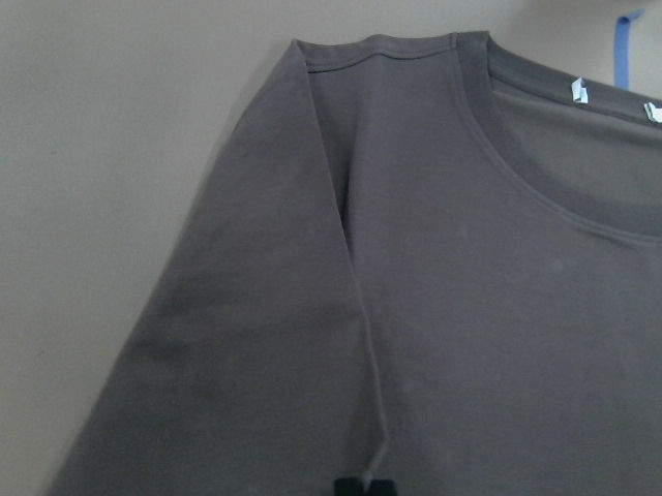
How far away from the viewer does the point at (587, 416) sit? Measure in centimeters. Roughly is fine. 22
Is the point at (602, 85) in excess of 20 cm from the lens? yes
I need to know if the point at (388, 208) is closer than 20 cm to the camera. no
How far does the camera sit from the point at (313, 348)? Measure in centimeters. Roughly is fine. 21
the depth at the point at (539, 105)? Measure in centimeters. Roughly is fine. 28
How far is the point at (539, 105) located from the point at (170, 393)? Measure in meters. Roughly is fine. 0.25
